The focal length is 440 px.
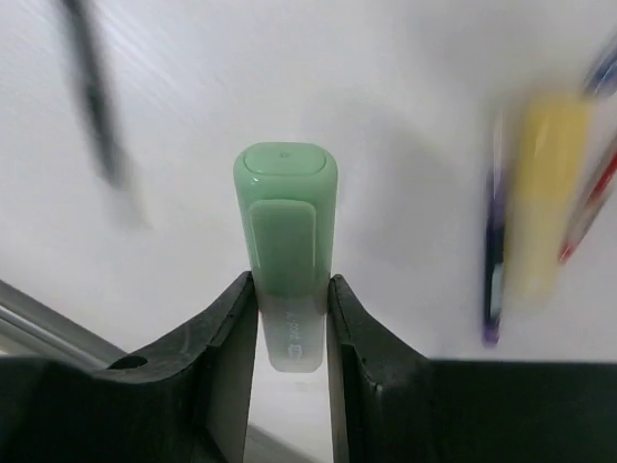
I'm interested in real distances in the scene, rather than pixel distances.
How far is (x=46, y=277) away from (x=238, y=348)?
0.780 ft

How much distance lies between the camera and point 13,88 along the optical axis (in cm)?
21.5

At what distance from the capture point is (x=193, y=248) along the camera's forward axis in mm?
255

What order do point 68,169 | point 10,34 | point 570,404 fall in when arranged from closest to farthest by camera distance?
point 570,404 → point 10,34 → point 68,169

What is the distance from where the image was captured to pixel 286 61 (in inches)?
7.61

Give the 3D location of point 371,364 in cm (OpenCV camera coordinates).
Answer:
(1.1, 2.3, 7.4)

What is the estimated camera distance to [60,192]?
24.5cm

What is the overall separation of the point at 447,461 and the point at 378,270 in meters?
0.221

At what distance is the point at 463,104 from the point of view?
194 millimetres

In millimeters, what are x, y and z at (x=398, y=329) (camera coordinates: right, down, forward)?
(56, 60, 270)

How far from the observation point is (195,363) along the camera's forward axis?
0.074m

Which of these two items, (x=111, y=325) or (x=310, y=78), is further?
(x=111, y=325)

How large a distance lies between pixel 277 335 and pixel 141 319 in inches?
7.08

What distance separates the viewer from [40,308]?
300 millimetres

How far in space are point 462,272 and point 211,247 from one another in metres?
0.143

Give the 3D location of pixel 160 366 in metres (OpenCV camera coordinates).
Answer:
(-0.024, 0.022, 0.072)

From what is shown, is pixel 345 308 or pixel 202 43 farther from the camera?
pixel 202 43

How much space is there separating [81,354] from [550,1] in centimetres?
35.5

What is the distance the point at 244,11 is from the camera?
0.184 m

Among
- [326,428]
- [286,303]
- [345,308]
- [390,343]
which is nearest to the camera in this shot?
[390,343]

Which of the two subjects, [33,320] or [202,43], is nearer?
[202,43]

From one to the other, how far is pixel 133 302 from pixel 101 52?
0.156 m

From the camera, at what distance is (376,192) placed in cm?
22.2
